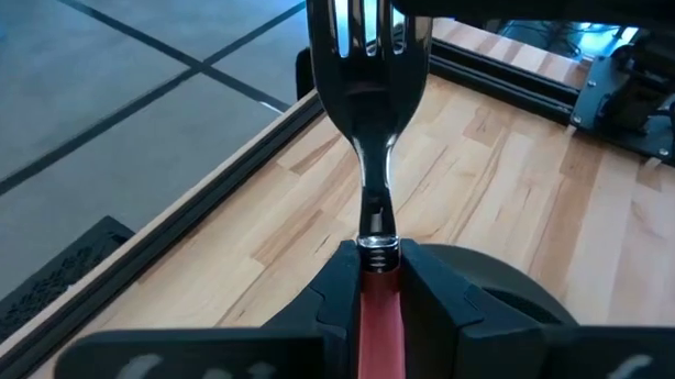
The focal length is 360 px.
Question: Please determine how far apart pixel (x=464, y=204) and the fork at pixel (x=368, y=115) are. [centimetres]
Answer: 35.8

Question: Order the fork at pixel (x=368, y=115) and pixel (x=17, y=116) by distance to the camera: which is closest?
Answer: fork at pixel (x=368, y=115)

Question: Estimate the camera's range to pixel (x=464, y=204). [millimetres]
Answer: 420

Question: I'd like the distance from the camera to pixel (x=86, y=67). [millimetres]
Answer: 2098

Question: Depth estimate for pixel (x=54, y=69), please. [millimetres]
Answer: 2084

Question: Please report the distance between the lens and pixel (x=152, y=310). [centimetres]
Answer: 33.5

